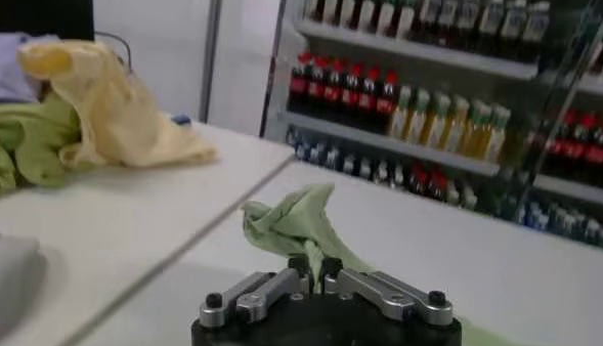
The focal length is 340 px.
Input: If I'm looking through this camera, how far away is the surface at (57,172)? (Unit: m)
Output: 0.404
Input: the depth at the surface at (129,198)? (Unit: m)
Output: 0.398
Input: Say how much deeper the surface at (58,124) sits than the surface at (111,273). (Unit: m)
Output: 0.132
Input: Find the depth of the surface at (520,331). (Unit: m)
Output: 0.321
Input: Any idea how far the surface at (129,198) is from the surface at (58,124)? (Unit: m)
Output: 0.133
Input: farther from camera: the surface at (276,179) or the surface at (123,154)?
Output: surface at (276,179)
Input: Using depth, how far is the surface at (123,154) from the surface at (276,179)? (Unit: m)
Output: 0.226
